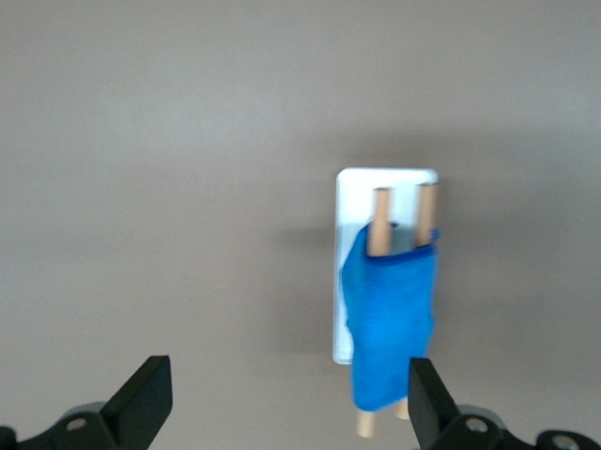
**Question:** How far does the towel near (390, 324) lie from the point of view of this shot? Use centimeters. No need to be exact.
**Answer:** 35cm

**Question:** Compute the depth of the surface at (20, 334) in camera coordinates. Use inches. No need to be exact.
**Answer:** 21in

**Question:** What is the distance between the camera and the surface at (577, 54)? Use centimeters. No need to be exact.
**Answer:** 41cm

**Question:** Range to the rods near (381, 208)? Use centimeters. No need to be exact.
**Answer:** 32cm

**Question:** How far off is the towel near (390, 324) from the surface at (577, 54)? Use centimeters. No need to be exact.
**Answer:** 34cm

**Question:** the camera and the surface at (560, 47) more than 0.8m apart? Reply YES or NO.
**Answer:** NO

